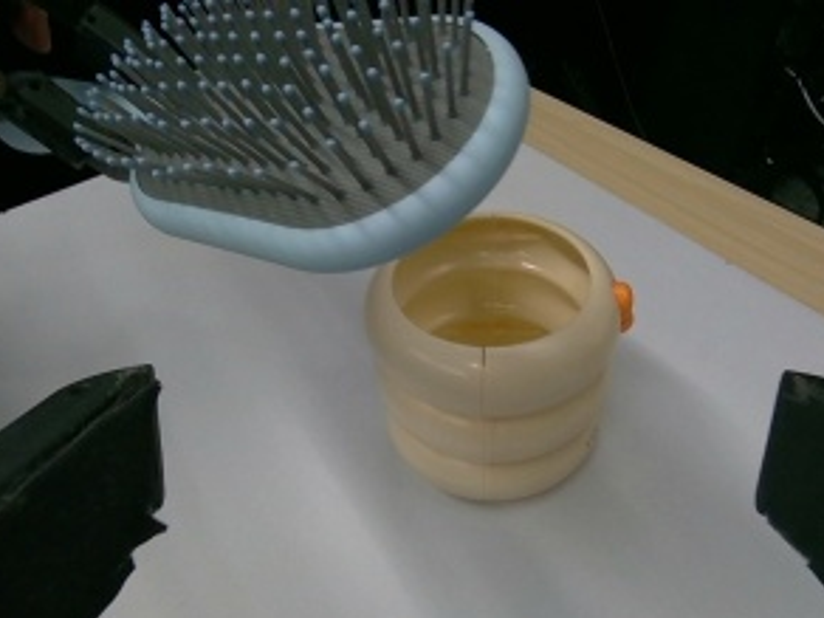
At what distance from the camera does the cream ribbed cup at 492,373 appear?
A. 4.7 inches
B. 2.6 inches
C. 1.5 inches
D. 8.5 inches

D. 8.5 inches

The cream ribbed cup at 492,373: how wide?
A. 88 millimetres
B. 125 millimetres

A. 88 millimetres

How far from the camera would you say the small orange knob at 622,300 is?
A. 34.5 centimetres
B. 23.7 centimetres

B. 23.7 centimetres

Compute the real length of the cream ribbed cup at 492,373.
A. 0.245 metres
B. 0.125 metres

B. 0.125 metres

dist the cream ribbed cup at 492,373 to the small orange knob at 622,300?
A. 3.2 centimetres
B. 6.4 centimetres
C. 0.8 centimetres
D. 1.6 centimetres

B. 6.4 centimetres

